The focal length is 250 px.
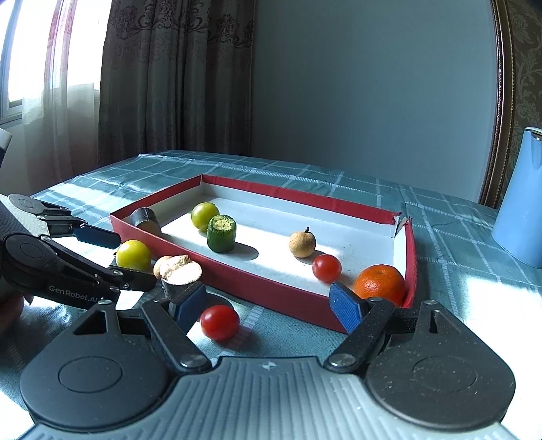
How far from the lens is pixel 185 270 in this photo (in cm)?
19.3

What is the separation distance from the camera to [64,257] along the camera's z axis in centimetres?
13.4

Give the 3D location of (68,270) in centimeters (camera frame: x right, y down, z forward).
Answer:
(-12.4, 2.8, 12.1)

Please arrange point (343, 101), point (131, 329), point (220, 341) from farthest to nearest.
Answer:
point (343, 101) > point (220, 341) > point (131, 329)

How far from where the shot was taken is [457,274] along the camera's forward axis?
0.236 meters

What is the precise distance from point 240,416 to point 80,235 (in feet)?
0.744

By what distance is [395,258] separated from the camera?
0.265 meters

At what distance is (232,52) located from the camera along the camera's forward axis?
3.609 feet

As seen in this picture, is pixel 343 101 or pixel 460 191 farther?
pixel 343 101

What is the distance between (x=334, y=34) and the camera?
902 mm

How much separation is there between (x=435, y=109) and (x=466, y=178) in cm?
30.5

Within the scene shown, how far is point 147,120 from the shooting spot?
88.7 cm

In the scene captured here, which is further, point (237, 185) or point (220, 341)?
point (237, 185)

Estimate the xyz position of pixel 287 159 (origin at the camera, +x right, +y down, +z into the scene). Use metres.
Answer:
(0.105, -0.349, 1.299)

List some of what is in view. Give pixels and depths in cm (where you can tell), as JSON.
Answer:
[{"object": "cherry tomato", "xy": [219, 322], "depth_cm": 16.1}, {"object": "blue kettle", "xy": [522, 200]}, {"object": "green tomato", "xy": [133, 255], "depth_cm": 21.1}, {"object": "red tray", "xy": [271, 298], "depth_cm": 18.9}]

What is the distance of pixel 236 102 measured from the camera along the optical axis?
1262mm

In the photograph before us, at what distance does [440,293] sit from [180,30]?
1.231m

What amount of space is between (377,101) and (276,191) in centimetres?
87.4
